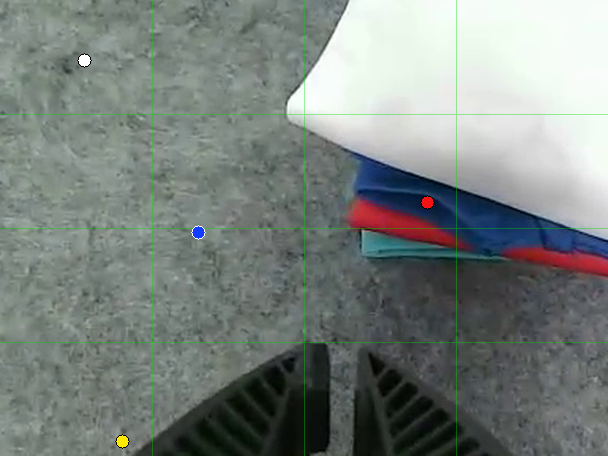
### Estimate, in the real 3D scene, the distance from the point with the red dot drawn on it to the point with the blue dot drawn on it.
8.1cm

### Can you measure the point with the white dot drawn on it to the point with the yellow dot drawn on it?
13.7cm

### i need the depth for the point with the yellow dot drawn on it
21.8cm

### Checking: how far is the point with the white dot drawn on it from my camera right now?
27.1cm

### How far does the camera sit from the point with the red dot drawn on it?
20.7cm

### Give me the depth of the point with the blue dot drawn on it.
24.4cm

